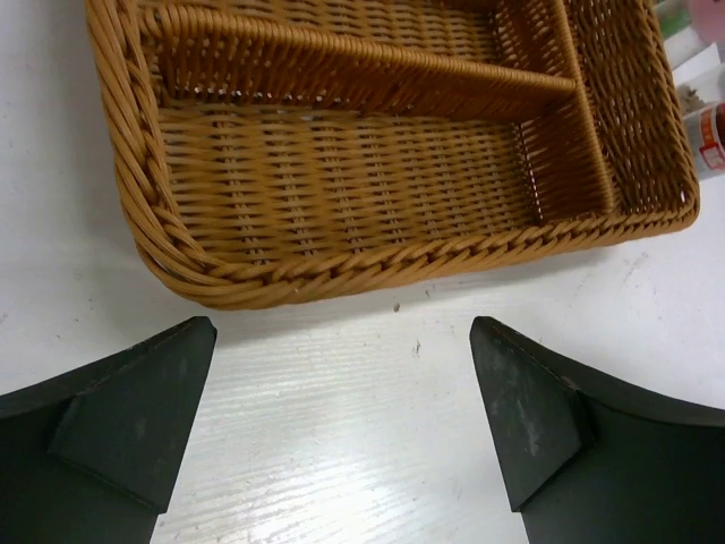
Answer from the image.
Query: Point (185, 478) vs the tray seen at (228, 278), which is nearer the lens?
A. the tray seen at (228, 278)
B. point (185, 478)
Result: A. the tray seen at (228, 278)
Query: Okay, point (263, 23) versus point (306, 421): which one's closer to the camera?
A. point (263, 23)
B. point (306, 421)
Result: A. point (263, 23)
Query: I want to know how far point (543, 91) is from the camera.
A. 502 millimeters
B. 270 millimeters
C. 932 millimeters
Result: B. 270 millimeters
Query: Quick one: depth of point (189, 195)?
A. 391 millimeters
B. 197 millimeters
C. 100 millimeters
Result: B. 197 millimeters
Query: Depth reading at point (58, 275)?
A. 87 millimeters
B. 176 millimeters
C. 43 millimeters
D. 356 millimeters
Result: B. 176 millimeters
